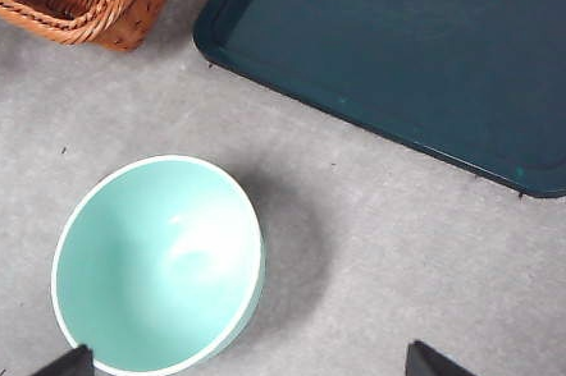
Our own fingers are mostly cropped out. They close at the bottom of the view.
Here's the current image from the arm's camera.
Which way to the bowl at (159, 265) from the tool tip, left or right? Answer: Left.
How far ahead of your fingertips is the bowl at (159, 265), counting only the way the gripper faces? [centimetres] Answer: 20.5 centimetres.
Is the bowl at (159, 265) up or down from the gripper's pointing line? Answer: Down.
